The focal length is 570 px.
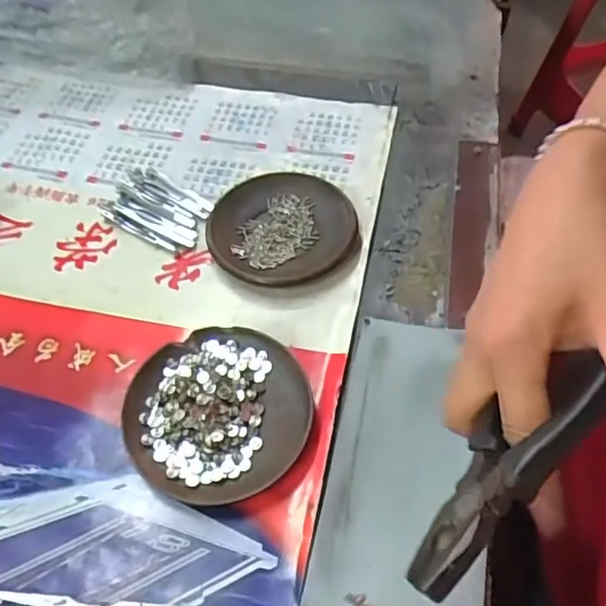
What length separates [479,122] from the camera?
538 millimetres

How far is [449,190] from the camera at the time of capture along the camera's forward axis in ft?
1.59

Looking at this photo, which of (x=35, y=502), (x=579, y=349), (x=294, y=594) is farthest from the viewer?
(x=35, y=502)

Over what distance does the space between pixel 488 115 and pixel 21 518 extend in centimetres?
50.1

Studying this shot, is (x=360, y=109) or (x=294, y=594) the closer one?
(x=294, y=594)

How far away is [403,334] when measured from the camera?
1.296 feet

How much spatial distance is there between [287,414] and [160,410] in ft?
0.27

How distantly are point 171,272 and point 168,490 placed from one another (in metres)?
0.18

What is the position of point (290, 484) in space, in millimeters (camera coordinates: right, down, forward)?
(-8, 110, 346)

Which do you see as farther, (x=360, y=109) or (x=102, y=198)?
(x=360, y=109)

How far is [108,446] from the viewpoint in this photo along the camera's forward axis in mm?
362

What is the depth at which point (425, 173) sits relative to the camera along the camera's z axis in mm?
503

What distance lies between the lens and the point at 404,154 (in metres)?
0.51

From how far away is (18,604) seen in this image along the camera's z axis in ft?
1.00

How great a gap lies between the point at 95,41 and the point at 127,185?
0.17m

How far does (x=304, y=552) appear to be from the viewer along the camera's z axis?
0.32 metres

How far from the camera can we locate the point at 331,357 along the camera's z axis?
39.2 centimetres

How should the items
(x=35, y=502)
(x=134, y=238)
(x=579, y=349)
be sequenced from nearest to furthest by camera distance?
(x=579, y=349)
(x=35, y=502)
(x=134, y=238)

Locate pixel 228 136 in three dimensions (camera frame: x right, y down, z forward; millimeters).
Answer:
(-71, -157, 541)

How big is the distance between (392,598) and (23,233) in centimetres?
39.1

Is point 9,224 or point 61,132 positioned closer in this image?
point 9,224

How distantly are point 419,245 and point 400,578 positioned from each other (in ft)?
0.81

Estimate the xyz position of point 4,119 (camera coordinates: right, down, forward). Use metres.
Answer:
(-0.295, -0.182, 0.566)
